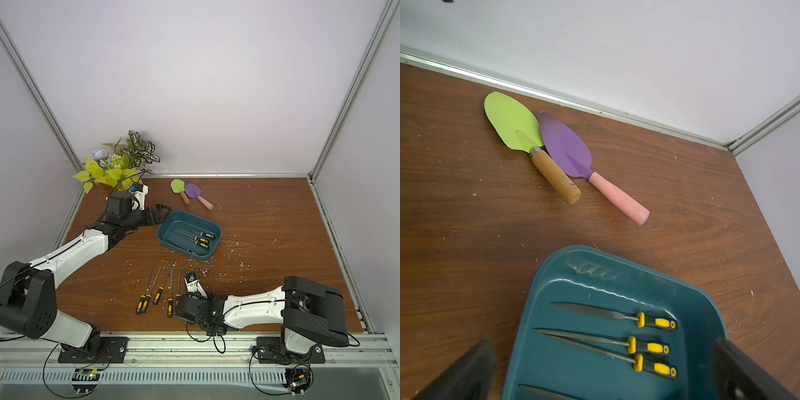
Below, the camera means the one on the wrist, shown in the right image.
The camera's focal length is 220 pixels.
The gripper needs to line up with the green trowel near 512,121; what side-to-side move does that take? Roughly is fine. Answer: To line the gripper up with the green trowel near 512,121, it needs to move 12 centimetres left.
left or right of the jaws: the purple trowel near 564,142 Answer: For alignment with the purple trowel near 564,142, the direction of travel is left.
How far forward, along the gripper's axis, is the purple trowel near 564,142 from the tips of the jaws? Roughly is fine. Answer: In the pointing direction, the distance still to close between the jaws and the purple trowel near 564,142 is 30 centimetres.
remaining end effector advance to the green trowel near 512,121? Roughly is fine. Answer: The forward offset of the green trowel near 512,121 from the gripper's fingertips along the gripper's pointing direction is 28 centimetres.
